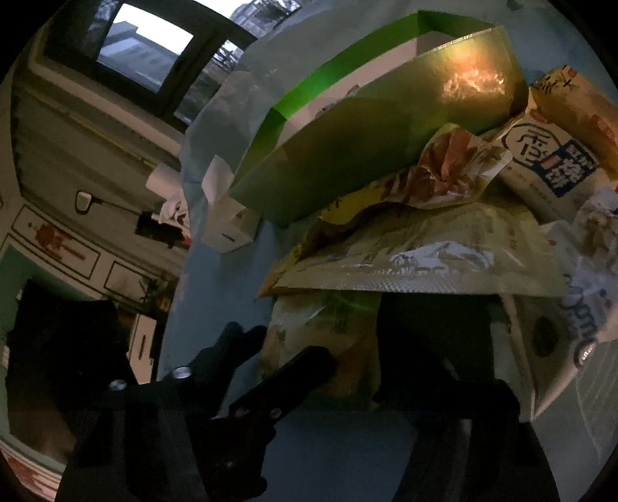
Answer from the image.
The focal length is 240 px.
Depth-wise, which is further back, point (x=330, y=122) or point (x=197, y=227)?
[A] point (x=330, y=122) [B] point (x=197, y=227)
B
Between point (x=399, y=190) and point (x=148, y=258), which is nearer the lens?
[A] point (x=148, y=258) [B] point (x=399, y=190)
B
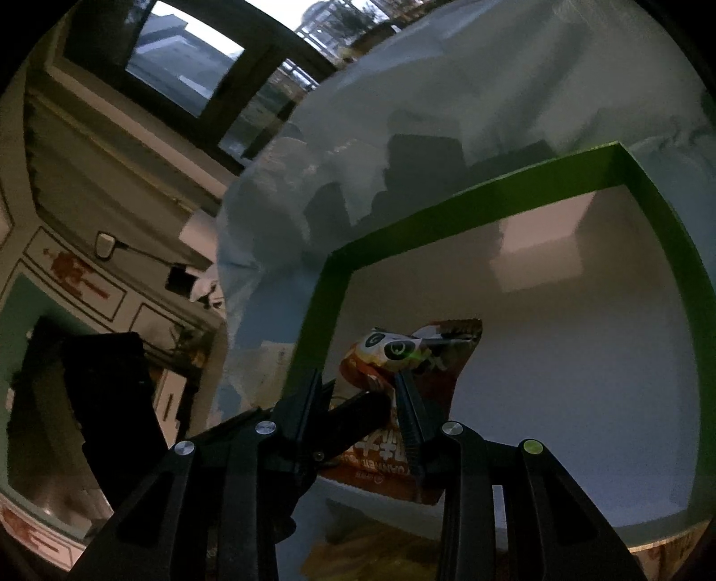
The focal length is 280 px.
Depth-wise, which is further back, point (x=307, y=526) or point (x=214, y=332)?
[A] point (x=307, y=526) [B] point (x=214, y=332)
B
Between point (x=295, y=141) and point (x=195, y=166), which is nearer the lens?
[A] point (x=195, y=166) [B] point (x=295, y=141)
B
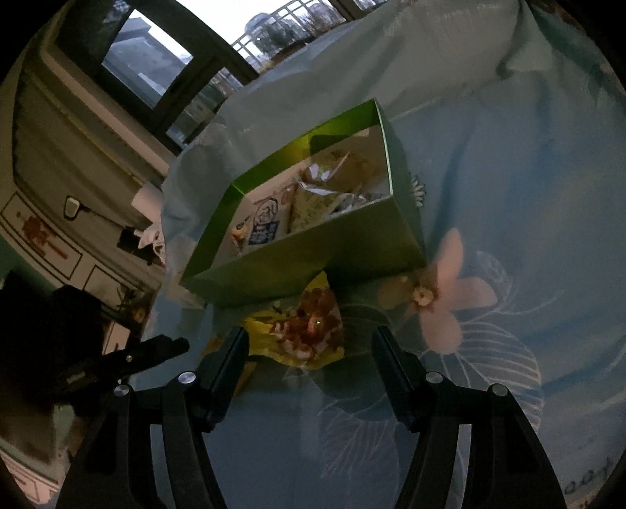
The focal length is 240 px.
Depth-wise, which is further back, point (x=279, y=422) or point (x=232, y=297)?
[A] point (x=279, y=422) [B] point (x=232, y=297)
B
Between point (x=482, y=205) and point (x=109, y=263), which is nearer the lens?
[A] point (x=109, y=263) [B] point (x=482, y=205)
B
